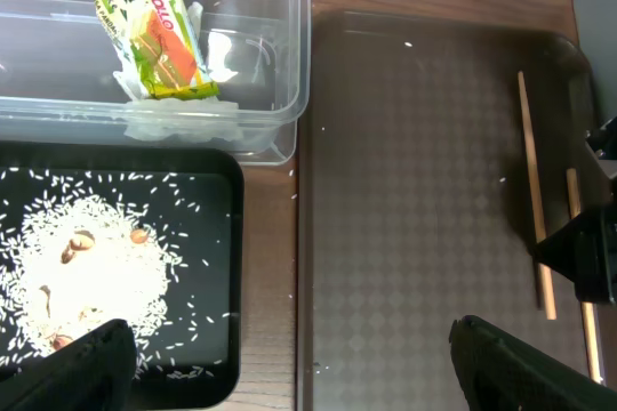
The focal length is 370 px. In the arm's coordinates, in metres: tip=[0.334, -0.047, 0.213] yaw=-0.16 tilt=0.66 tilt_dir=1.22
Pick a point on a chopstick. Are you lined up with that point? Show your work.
Chopstick: pixel (545, 274)
Spot straight below the gripper: (250, 295)
Offset right in the image ≈ 0.271 m
Offset up in the image ≈ 0.020 m
Image right, in the arm's axes = (cos(yaw), sin(yaw)) = (cos(-0.16), sin(-0.16)) = (0.987, -0.159)
Image up, in the arm's axes = (-sin(yaw), cos(yaw)) = (0.159, 0.987)
Move = offset right * image right + offset up * image up = 0.271 * (0.987, -0.159) + 0.020 * (0.159, 0.987) = (0.271, -0.023) m
Target = tip + move = (0.334, -0.047) + (0.271, -0.023) = (0.605, -0.070) m
Length of the move = sqrt(0.271^2 + (-0.023)^2) = 0.272 m
Lined up (within 0.02 m)? 0.272 >= 0.02, so no
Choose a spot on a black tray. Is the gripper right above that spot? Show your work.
Black tray: pixel (208, 177)
Spot straight below the gripper: (250, 295)
Offset right in the image ≈ -0.039 m
Offset up in the image ≈ 0.098 m
Image right, in the arm's axes = (cos(yaw), sin(yaw)) = (cos(-0.16), sin(-0.16)) = (0.987, -0.159)
Image up, in the arm's axes = (-sin(yaw), cos(yaw)) = (0.159, 0.987)
Move = offset right * image right + offset up * image up = -0.039 * (0.987, -0.159) + 0.098 * (0.159, 0.987) = (-0.023, 0.103) m
Target = tip + move = (0.334, -0.047) + (-0.023, 0.103) = (0.311, 0.056) m
Length of the move = sqrt((-0.023)^2 + 0.103^2) = 0.106 m
Lined up (within 0.02 m)? 0.106 >= 0.02, so no
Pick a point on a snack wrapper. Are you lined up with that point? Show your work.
Snack wrapper: pixel (146, 24)
Spot straight below the gripper: (250, 295)
Offset right in the image ≈ -0.080 m
Offset up in the image ≈ 0.183 m
Image right, in the arm's axes = (cos(yaw), sin(yaw)) = (cos(-0.16), sin(-0.16)) = (0.987, -0.159)
Image up, in the arm's axes = (-sin(yaw), cos(yaw)) = (0.159, 0.987)
Move = offset right * image right + offset up * image up = -0.080 * (0.987, -0.159) + 0.183 * (0.159, 0.987) = (-0.050, 0.193) m
Target = tip + move = (0.334, -0.047) + (-0.050, 0.193) = (0.284, 0.146) m
Length of the move = sqrt((-0.050)^2 + 0.193^2) = 0.199 m
Lined up (within 0.02 m)? 0.199 >= 0.02, so no
